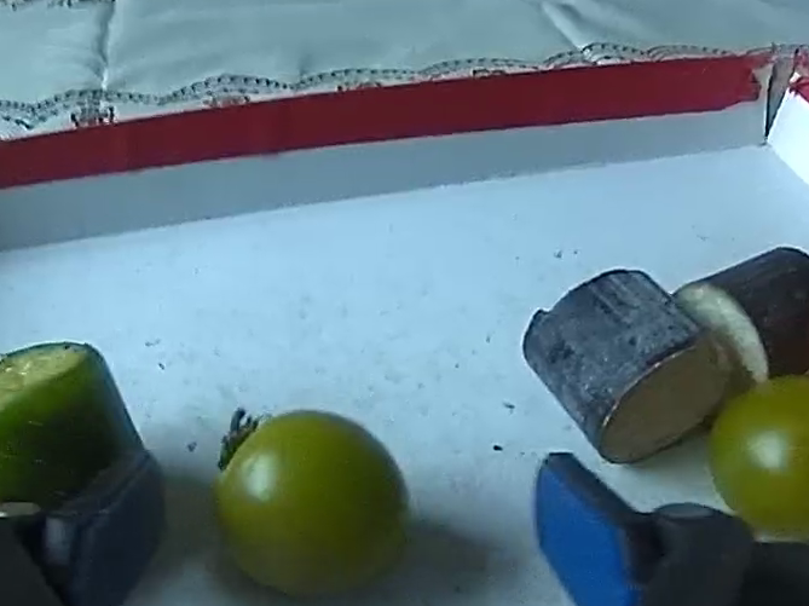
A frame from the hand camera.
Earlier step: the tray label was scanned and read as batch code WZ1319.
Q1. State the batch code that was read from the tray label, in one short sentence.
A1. The batch code was WZ1319.

Q2. i wonder if the green tomato @ column 312, row 502 is wider than 2 centimetres
Reply YES or NO.
A2. YES

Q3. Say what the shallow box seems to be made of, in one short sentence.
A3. The box seems to be made of cardboard.

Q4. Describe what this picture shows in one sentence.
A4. A gripper with blue-tipped fingers reaches into a shallow white box holding round yellow-green fruits and cut pieces of dark- and green-skinned produce.

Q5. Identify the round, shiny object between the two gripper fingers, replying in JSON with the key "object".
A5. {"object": "yellow-green tomato"}

